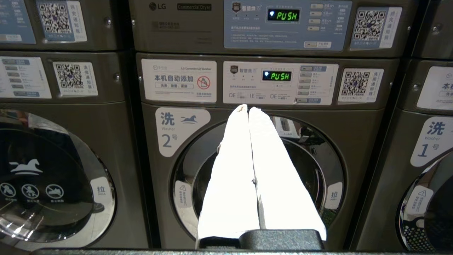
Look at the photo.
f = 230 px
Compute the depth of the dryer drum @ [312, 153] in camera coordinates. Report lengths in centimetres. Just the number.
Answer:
67.4
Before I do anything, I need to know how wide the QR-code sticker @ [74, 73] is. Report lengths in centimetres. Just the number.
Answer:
9.5
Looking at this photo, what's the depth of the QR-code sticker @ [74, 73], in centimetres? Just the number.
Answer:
59.2
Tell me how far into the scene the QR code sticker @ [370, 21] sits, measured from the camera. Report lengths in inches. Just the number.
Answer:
20.9
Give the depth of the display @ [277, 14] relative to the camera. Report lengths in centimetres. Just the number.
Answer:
52.0
